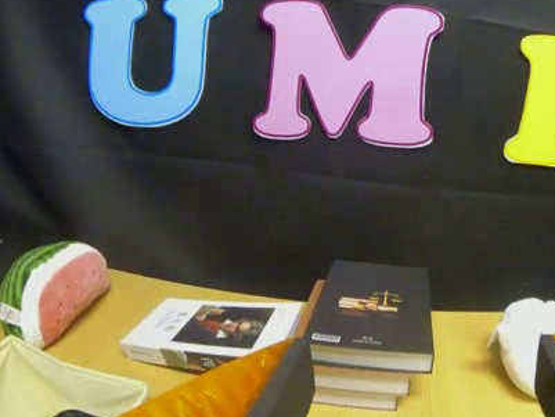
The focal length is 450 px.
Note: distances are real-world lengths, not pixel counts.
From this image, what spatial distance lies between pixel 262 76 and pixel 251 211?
1.037 feet

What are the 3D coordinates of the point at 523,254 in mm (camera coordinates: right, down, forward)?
(529, 127, 887)

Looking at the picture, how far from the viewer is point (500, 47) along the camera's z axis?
77.5 cm

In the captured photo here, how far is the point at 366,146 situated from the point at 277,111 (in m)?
0.196

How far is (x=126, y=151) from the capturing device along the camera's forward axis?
3.244ft

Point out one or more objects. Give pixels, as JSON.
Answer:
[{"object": "watermelon-slice toy", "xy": [51, 291]}]

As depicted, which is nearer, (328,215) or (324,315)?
(324,315)

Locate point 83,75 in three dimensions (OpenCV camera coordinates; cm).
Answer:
(-47.9, -32.4, 96.2)

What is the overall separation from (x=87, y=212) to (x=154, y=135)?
28.4 centimetres

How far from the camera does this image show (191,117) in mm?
937

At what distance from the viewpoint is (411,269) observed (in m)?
0.730

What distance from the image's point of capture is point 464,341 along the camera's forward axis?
0.669 metres

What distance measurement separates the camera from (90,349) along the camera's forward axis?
2.233 feet

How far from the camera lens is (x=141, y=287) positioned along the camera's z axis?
0.901 meters

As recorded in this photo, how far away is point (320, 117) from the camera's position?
88.4 centimetres

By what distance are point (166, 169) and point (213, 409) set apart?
2.993 ft

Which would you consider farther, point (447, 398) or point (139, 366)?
point (139, 366)
